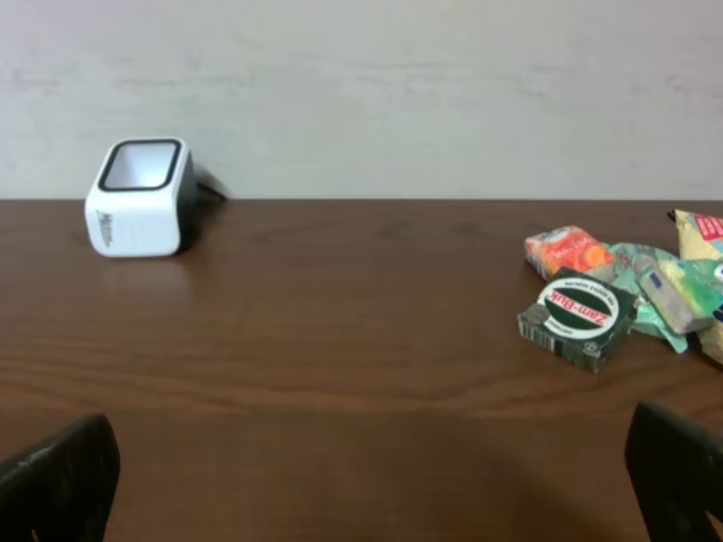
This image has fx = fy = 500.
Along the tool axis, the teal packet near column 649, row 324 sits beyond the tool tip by 0.263 meters.
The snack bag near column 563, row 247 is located 0.390 meters from the end effector's fingertips.
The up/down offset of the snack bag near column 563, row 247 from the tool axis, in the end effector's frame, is 0.088 meters down.
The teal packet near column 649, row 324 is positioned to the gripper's right.
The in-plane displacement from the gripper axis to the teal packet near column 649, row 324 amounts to 0.219 meters to the right and 0.122 meters down.
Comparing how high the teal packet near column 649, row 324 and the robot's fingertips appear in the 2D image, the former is higher.
